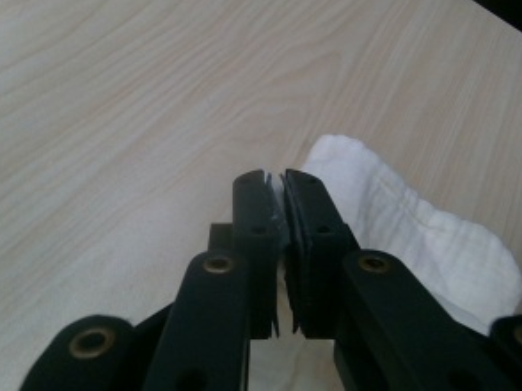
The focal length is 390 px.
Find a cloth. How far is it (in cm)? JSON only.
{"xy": [453, 253], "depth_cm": 20.2}
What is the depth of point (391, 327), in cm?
5.4
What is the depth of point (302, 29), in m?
0.28
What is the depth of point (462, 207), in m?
0.24
